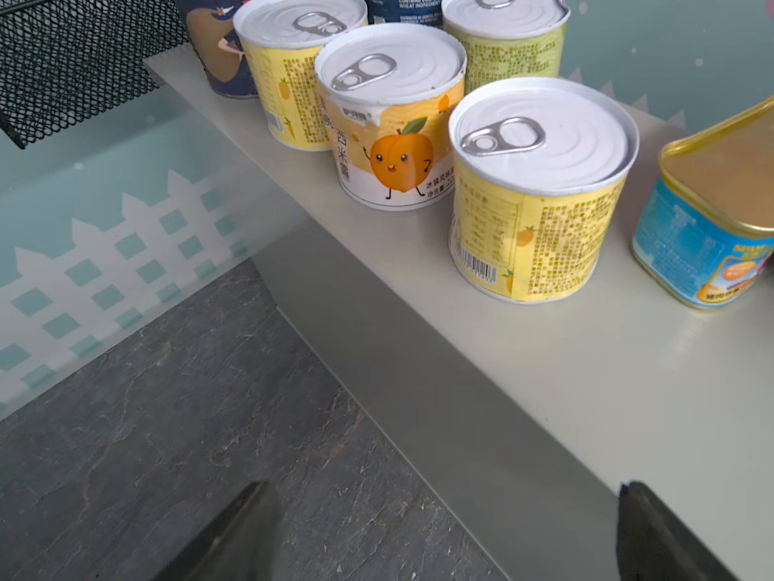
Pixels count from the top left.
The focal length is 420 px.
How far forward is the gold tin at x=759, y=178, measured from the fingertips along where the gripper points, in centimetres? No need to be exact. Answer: Looks like 10 cm.
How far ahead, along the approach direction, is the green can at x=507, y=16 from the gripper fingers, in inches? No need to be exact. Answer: 8 in along the approach axis.
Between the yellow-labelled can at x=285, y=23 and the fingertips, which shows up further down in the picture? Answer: In the picture, the fingertips appear further down.
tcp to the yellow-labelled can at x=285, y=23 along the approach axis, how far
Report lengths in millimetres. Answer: I'd say 209 mm.
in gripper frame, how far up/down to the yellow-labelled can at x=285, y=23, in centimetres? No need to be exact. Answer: It's 10 cm up.
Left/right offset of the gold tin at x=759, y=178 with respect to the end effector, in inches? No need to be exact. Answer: Estimate: 5 in right.
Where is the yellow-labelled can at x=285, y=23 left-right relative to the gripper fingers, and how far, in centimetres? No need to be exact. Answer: Roughly 8 cm left.
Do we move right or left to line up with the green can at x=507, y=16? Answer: Easy: right.
